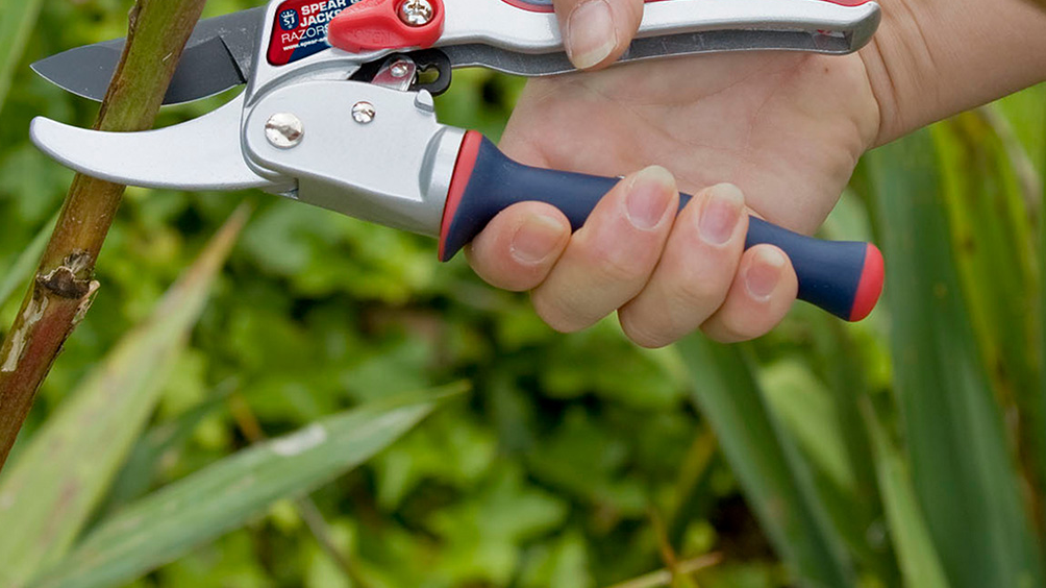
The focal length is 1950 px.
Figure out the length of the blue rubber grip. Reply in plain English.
About 9.9 cm, I think.
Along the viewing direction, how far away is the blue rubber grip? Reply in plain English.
The depth is 46.3 cm.
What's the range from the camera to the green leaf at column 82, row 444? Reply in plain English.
Looks like 56.5 cm.
